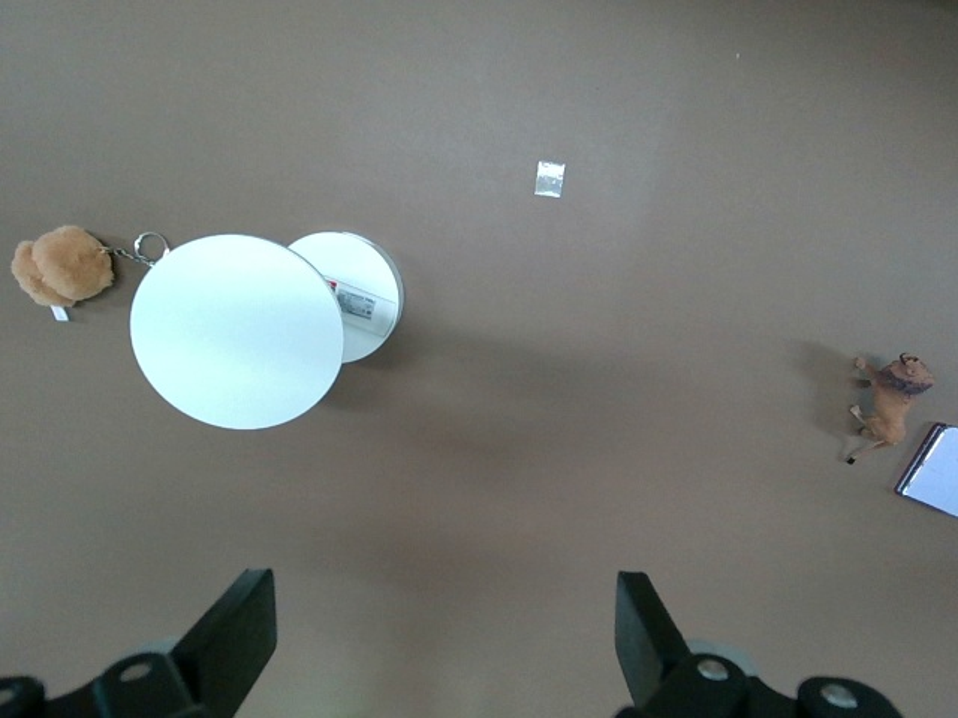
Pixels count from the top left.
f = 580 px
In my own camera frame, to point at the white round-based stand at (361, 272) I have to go up.
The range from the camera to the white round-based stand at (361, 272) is fifty-one centimetres.
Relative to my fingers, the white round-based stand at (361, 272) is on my left.
